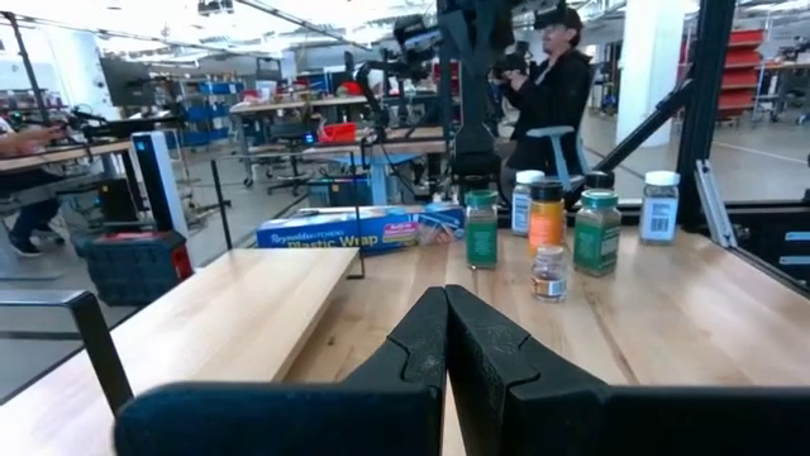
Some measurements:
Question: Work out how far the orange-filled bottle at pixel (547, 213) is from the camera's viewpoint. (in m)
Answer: 0.579 metres

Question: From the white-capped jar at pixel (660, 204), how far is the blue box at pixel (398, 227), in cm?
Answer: 40.0 centimetres

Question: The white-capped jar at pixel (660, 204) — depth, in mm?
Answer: 605 millimetres

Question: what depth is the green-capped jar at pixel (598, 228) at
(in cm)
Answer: 52.7 centimetres

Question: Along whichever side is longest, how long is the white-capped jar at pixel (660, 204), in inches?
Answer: 4.3 inches

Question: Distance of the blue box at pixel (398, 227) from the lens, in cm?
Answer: 68.1 centimetres

